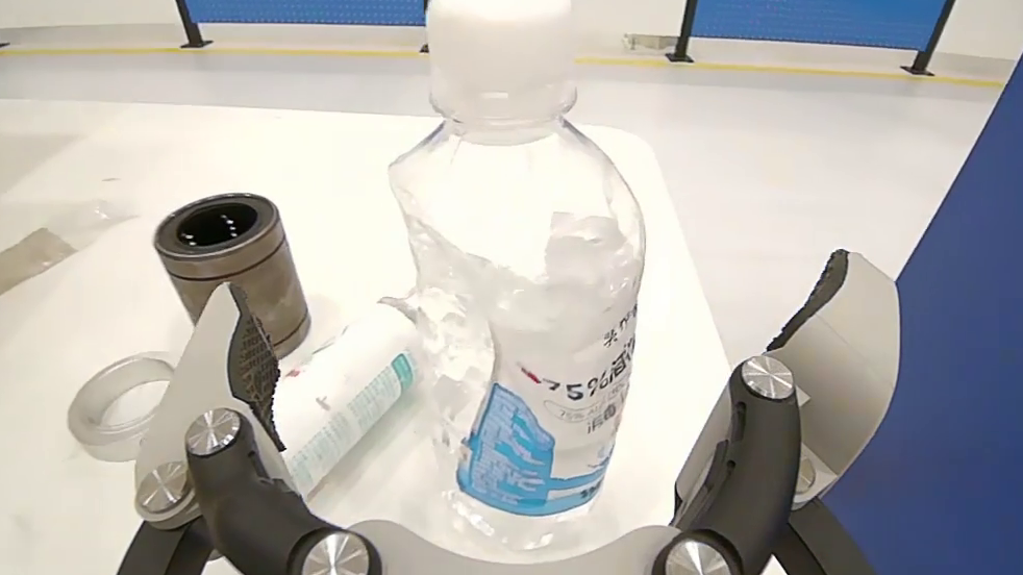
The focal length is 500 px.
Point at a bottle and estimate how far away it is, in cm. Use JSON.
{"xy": [327, 402], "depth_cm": 18.4}
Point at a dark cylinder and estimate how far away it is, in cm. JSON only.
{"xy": [244, 242], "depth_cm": 20.9}
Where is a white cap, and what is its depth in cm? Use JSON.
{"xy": [498, 35], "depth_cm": 9.7}
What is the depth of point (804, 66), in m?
2.77
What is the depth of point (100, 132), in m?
0.44
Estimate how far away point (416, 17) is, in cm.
281.4
